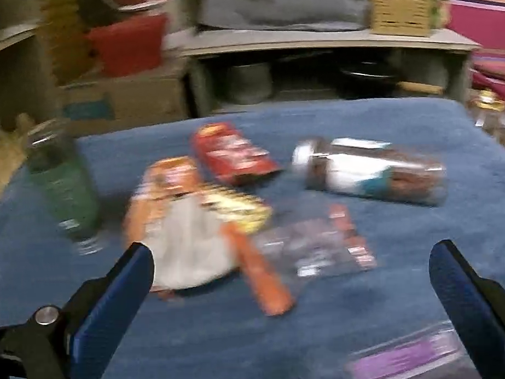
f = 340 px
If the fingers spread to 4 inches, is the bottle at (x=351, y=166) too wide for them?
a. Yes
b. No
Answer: b
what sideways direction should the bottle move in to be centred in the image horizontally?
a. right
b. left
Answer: b
